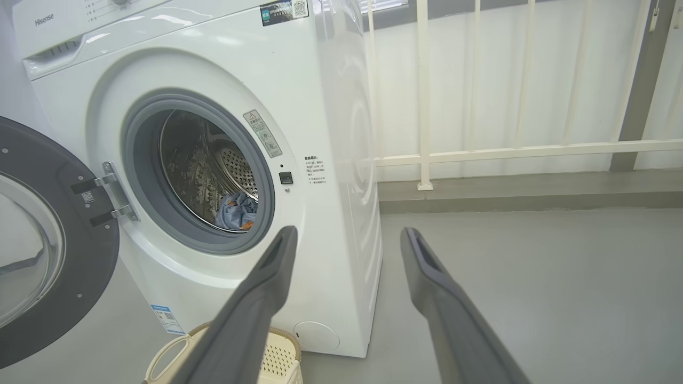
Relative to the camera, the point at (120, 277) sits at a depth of 1.020 m.
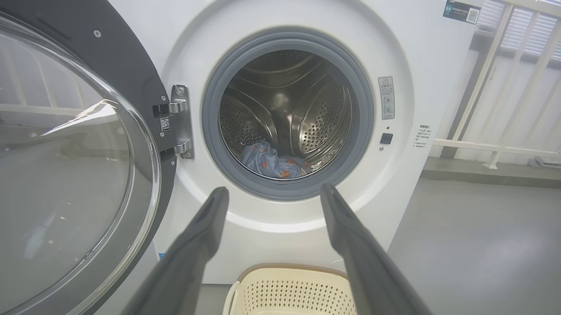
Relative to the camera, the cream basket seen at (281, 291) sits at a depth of 0.508 m.
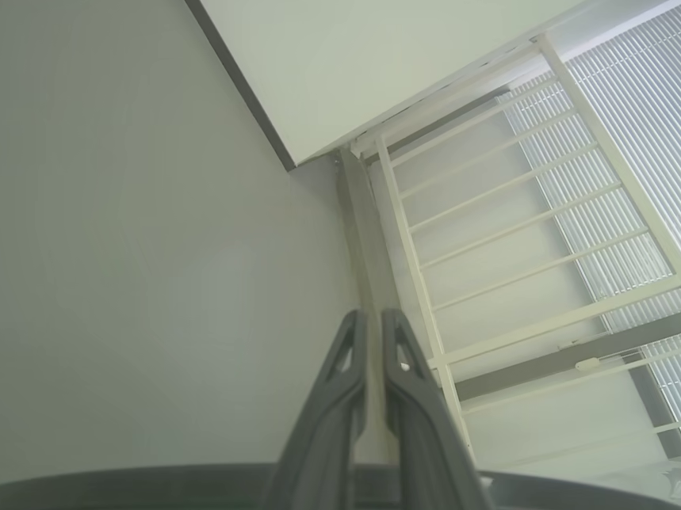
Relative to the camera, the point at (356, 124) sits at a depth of 1.167 m.
